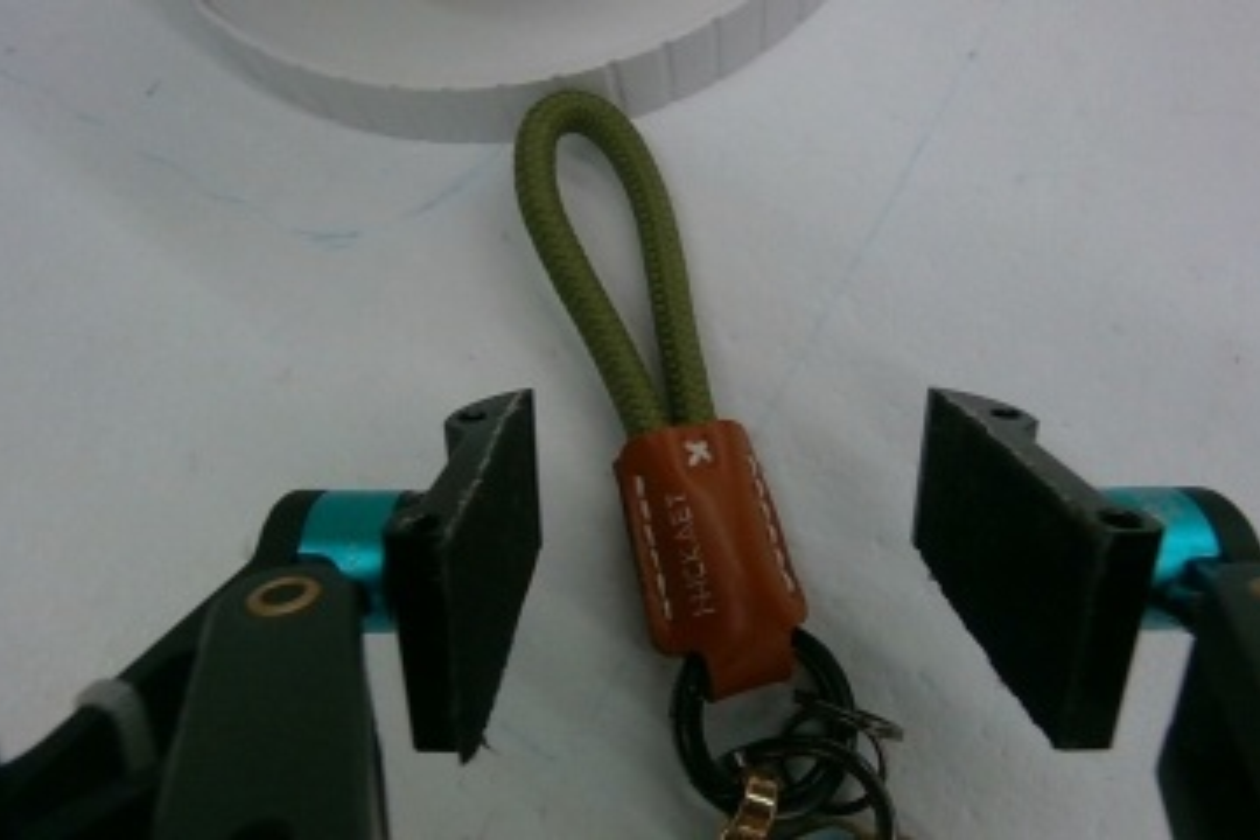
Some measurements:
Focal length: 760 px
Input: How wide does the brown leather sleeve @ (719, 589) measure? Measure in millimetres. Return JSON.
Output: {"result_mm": 21}
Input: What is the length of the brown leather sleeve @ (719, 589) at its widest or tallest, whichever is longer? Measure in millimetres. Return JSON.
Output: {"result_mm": 39}
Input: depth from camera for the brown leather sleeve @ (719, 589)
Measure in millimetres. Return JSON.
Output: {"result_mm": 108}
